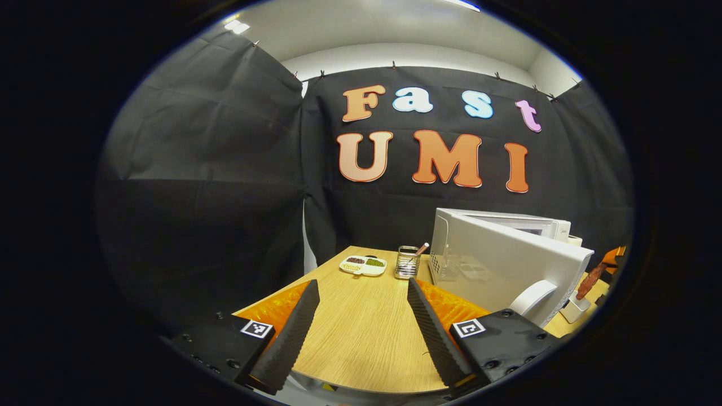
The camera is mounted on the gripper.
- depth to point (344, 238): 105.0 centimeters
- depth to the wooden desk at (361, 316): 31.8 centimeters
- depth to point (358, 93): 92.7 centimeters
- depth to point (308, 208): 101.7 centimeters
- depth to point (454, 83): 73.9 centimeters
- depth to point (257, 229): 68.6 centimeters
